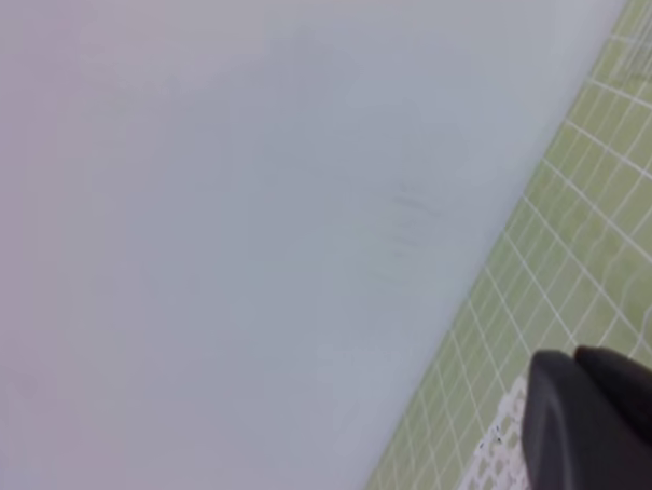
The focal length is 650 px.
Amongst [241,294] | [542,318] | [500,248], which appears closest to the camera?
[542,318]

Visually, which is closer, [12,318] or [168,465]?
[12,318]

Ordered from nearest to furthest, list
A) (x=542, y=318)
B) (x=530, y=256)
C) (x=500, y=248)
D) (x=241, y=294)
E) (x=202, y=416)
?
1. (x=542, y=318)
2. (x=530, y=256)
3. (x=500, y=248)
4. (x=241, y=294)
5. (x=202, y=416)

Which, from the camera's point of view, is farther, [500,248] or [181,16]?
[500,248]

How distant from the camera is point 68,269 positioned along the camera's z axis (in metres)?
0.826

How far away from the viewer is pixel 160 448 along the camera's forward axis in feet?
3.072

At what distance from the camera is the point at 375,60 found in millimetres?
732

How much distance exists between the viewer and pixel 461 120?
0.759 meters

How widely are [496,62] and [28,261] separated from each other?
0.608 metres

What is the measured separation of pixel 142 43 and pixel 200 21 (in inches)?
2.70

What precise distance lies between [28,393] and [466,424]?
59.6cm

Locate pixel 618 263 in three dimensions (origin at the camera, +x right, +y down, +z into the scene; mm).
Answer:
(230, 15, 521)

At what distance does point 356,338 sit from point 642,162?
0.435 meters

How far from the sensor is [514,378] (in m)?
0.617

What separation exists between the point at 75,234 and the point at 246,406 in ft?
1.061

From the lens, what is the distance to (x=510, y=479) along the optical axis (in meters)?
0.424

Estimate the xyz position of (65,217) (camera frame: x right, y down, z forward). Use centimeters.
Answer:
(-31.6, -3.3, 79.9)

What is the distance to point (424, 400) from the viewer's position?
83.7 cm

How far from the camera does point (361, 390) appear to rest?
0.898m

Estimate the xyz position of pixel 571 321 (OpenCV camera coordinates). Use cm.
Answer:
(20.7, 6.4, 55.6)

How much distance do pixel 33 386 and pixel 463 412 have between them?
0.581m

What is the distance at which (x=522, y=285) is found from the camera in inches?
26.76

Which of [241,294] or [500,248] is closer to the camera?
[500,248]
